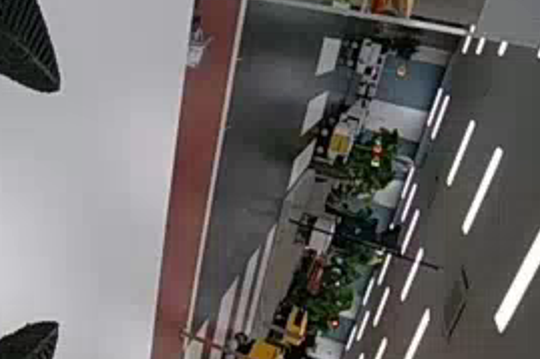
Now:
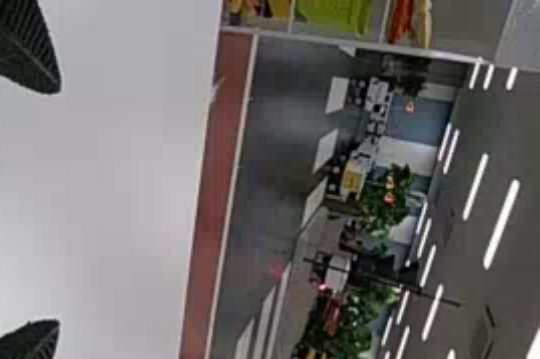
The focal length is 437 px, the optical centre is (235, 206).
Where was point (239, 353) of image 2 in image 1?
[223, 310]
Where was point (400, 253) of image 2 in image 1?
[384, 216]
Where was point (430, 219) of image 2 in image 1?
[415, 184]
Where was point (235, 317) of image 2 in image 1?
[220, 276]
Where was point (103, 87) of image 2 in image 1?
[80, 66]
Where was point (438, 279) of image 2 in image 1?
[419, 243]
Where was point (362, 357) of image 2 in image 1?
[343, 316]
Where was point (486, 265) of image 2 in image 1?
[465, 231]
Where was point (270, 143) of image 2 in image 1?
[258, 103]
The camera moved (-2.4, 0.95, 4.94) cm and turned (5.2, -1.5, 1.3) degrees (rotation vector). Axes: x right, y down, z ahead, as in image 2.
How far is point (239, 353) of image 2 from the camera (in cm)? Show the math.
Same point in image 1: (223, 310)
Lens distortion: small
With the camera's turn undone = (223, 310) rotated by (-5.2, 1.5, -1.3) degrees = (237, 353)
Shift in x = 237 − 239 = -2 px, too small to triangulate
Depth ≈ 488.6 cm
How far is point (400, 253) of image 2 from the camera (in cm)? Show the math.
Same point in image 1: (384, 216)
Lens distortion: small
With the camera's turn undone = (384, 216) rotated by (-5.2, 1.5, -1.3) degrees = (398, 253)
Shift in x = 398 − 400 = -2 px, too small to triangulate
Depth ≈ 890.6 cm
